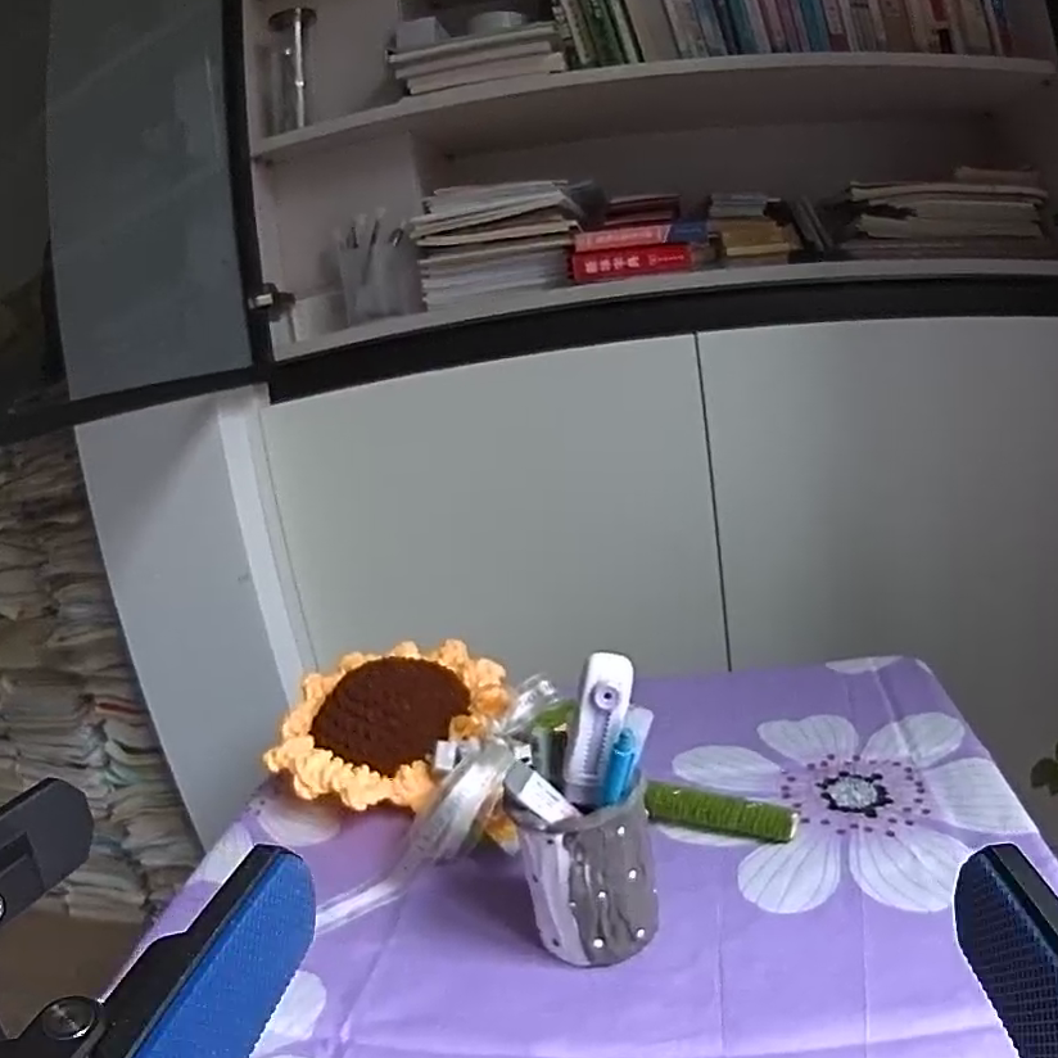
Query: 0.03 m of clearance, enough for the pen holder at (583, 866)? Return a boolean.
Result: False
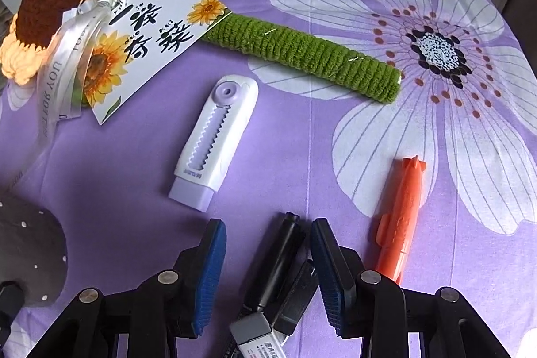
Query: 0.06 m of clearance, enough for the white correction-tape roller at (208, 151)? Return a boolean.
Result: True
